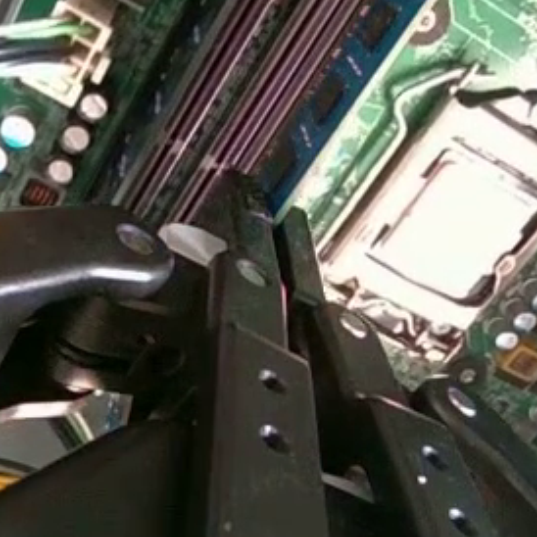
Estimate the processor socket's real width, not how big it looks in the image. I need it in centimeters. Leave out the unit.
5.7
